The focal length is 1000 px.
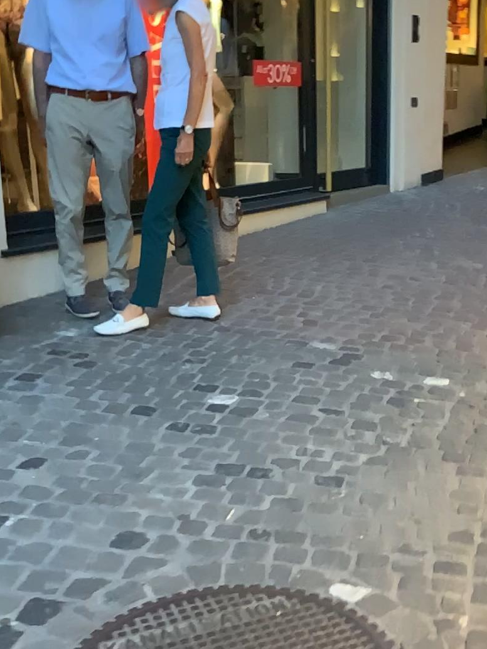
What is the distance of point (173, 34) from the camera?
4.49 metres

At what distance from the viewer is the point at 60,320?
15.5 feet

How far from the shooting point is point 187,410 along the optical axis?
3.56 m

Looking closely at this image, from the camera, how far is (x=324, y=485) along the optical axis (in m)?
2.97

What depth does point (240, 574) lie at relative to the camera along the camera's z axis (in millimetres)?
2501

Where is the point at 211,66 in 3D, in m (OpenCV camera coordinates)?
(-0.14, -1.17, 4.58)

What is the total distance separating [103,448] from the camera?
10.6 feet

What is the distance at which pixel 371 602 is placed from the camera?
2.35 meters

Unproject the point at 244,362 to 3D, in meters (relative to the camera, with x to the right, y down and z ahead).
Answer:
(0.00, 0.16, 4.06)

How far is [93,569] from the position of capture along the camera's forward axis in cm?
253

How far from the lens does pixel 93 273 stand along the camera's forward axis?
191 inches

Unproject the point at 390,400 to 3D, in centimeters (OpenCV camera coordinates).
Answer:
(54, 28, 363)
